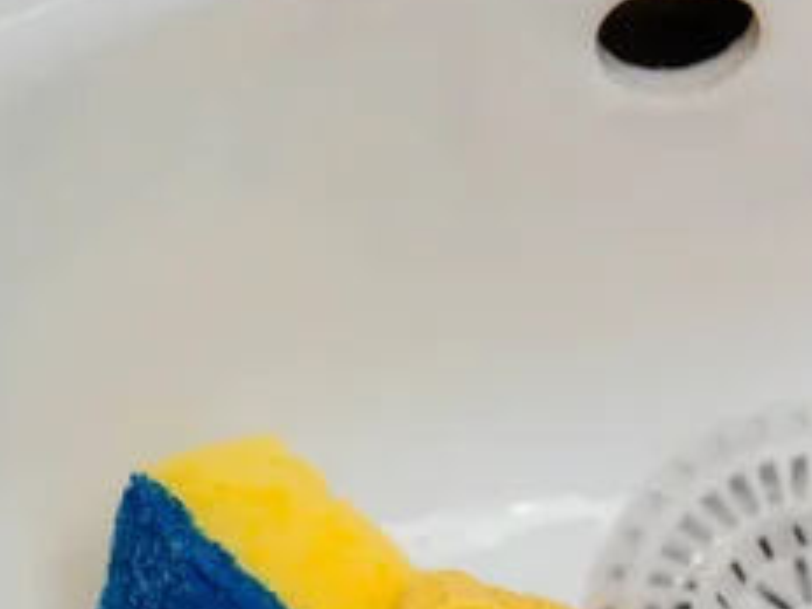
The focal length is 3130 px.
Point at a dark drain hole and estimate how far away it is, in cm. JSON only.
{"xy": [677, 26], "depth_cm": 48.4}
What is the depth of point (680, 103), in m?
0.489
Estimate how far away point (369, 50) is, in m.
0.468
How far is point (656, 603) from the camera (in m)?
0.524
